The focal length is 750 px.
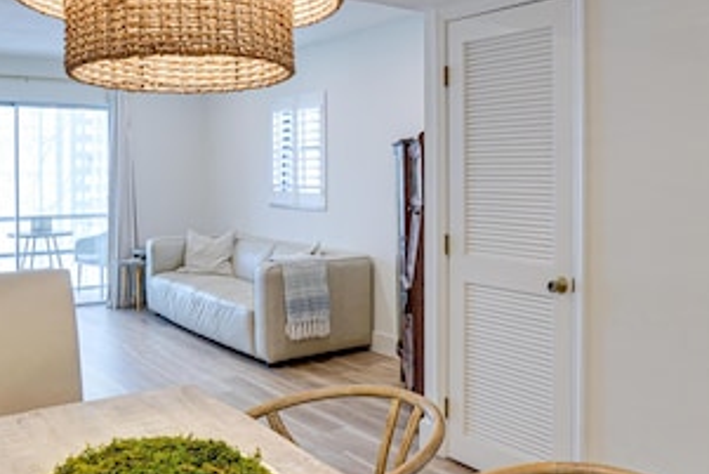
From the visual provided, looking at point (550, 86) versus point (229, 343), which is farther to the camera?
point (229, 343)

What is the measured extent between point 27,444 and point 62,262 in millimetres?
6199

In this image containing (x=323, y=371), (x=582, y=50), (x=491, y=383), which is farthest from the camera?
(x=323, y=371)

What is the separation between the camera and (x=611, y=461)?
2835 mm

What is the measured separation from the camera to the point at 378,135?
5.46 meters

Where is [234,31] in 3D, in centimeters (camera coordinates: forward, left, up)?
(116, 19, 32)

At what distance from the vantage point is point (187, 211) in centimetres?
790

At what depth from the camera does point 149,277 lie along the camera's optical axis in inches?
270

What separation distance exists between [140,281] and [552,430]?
5.23 m

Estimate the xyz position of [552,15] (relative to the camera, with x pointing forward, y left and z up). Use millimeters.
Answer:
(2851, -776, 869)

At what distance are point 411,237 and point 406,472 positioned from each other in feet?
10.0

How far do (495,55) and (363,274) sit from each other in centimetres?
268

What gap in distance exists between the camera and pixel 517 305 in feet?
10.3

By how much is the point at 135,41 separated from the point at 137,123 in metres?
6.65

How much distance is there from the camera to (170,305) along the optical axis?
6428mm

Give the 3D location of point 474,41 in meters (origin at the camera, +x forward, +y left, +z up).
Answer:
(3.20, -0.53, 0.86)

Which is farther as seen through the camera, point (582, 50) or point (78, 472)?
point (582, 50)

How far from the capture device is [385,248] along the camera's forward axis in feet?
18.0

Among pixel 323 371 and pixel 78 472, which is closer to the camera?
pixel 78 472

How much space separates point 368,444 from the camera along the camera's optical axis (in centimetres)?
372

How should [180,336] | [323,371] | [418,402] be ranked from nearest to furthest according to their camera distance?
[418,402]
[323,371]
[180,336]

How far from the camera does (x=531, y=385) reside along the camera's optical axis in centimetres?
310

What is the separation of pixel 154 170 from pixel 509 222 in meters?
5.30
